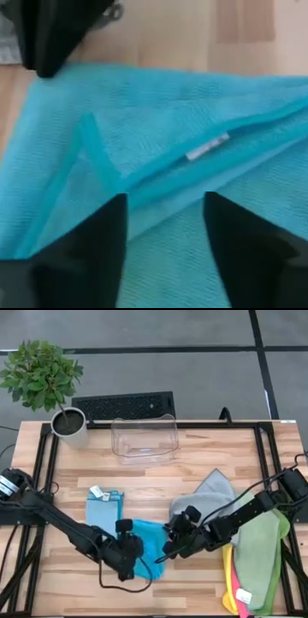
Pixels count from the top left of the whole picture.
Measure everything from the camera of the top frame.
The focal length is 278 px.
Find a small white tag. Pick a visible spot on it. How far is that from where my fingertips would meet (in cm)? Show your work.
Where the fingertips would meet: pixel (164, 205), depth: about 11.0 cm
Small white tag: pixel (206, 147), depth: about 13.9 cm
Forward = object depth - fingertip depth = 13.9 - 11.0 = 2.9 cm
Right of the fingertips: about 2.4 cm
Down from the fingertips: about -2.4 cm
Distance = sqrt(forward^2 + right^2 + down^2) = sqrt(2.9^2 + 2.4^2 + (-2.4)^2) = 4.5 cm
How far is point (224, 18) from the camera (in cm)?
18.5
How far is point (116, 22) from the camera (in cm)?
19.5
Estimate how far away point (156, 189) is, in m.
0.137
